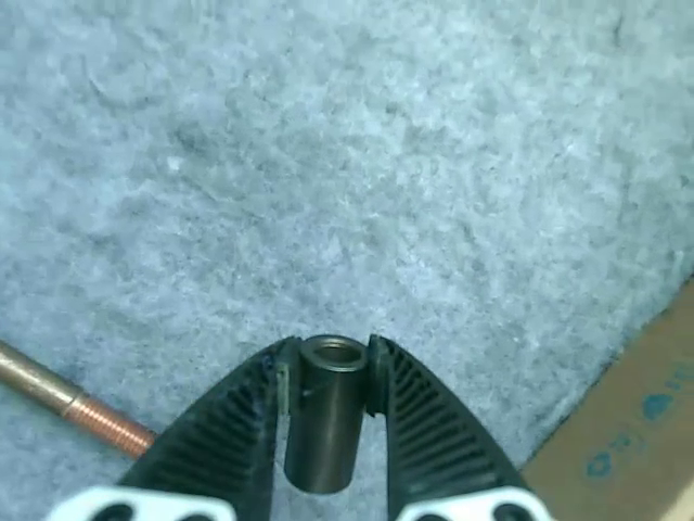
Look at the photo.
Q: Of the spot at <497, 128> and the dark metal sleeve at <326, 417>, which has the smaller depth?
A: The nearer one is the dark metal sleeve at <326, 417>.
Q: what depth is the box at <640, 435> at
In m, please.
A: It's roughly 0.130 metres from the lens.
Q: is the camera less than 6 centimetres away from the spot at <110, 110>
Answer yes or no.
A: No.
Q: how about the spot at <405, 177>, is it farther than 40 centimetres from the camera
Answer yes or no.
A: No.
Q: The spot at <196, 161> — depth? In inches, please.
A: It's 5.6 inches away.
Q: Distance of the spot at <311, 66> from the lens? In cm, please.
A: Around 14.2 centimetres.
